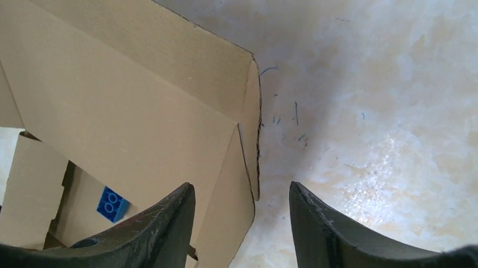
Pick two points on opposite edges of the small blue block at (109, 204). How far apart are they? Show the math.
Actual span ≈ 3.7 cm
Endpoints: (100, 198), (124, 214)
Apparent span = sqrt((124 - 100)^2 + (214 - 198)^2) = 29 px
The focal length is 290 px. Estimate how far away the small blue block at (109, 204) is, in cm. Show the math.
Depth = focal length * actual span / apparent span = 290 * 3.7 / 29 = 37.0 cm
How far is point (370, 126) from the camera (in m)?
0.284
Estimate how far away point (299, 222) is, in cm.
12.3
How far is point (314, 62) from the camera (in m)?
0.288
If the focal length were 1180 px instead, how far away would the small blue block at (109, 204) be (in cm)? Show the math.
Depth = focal length * actual span / apparent span = 1180 * 3.7 / 29 = 150.6 cm
